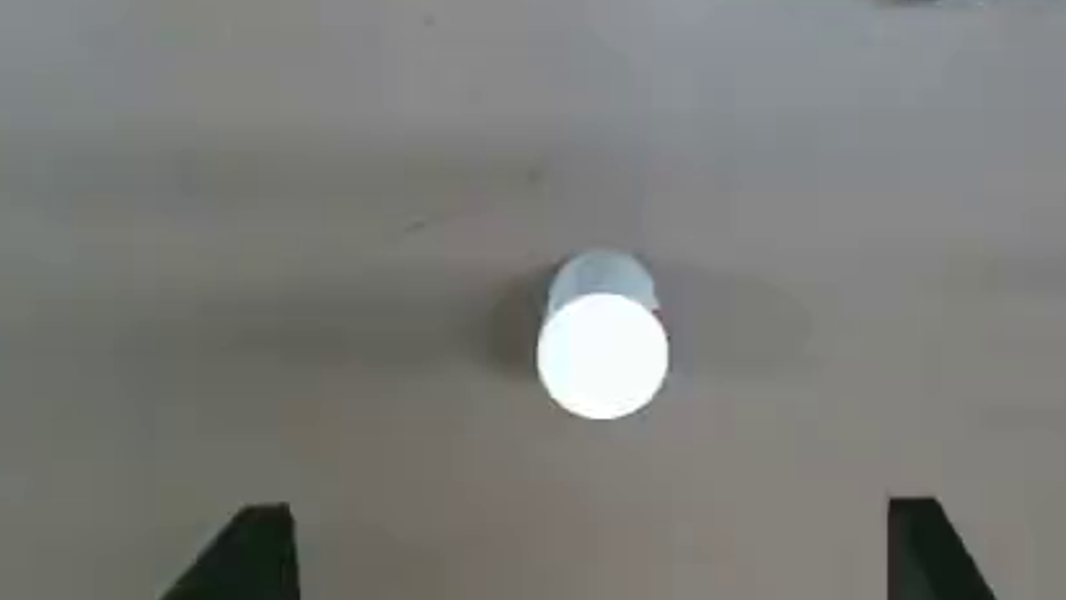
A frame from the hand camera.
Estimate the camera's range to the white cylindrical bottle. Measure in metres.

0.428 m

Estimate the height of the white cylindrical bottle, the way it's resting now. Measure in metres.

0.130 m

